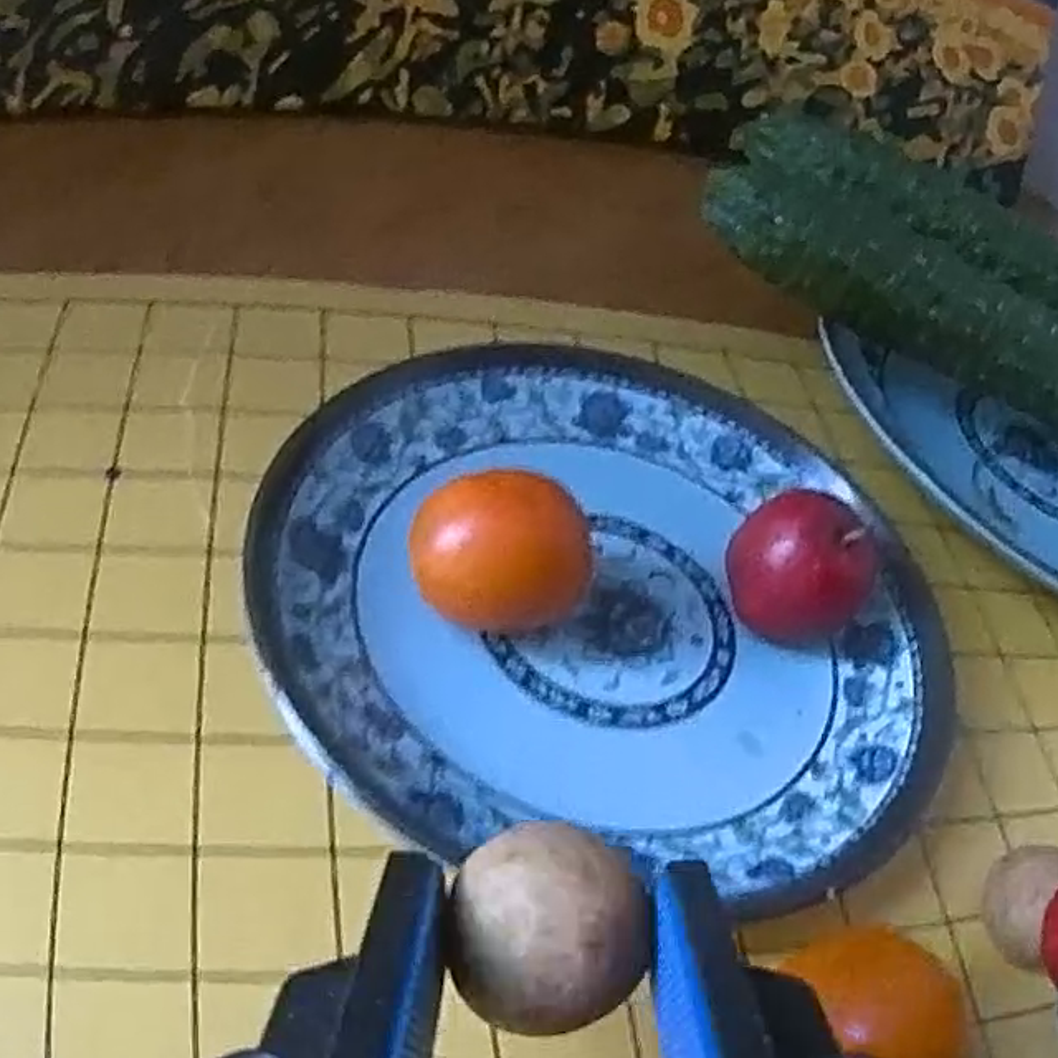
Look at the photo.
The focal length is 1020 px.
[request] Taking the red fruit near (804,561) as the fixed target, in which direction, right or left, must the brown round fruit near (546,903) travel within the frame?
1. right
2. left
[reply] 1
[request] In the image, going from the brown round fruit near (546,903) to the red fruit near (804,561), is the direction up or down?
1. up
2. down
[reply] 1
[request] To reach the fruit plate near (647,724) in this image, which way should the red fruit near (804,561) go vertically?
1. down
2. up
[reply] 1
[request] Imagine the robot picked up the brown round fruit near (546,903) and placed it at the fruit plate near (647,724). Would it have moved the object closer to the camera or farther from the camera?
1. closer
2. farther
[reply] 2
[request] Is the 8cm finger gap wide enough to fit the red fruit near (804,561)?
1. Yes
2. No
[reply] 1
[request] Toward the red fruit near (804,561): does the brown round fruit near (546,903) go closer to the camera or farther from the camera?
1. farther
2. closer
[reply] 1
